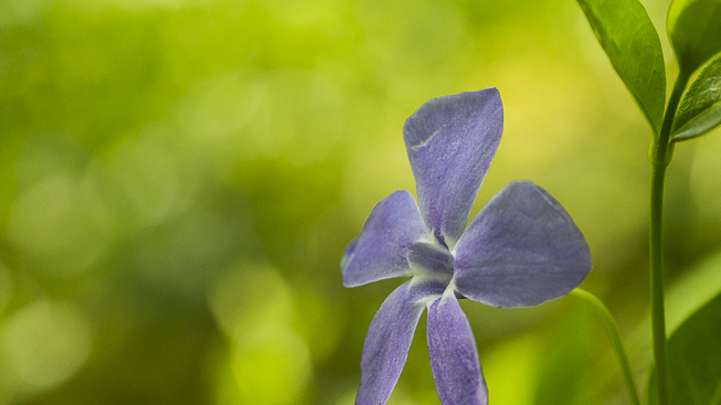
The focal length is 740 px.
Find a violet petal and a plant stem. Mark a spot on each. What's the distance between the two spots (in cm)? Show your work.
Violet petal: at (453, 156), depth ≈ 6.4 cm
Plant stem: at (657, 264), depth ≈ 5.9 cm
Offset in the image plane ≈ 1.8 cm
Depth offset = 6.4 - 5.9 = 0.5 cm
Total distance = √(offset in the image plane² + depth offset²) = √(1.8² + 0.5²) = 1.9 cm
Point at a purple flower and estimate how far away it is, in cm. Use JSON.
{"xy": [456, 256], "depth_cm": 6.2}
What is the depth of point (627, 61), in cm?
6.1
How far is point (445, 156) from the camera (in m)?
0.06
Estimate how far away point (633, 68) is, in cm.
6.0
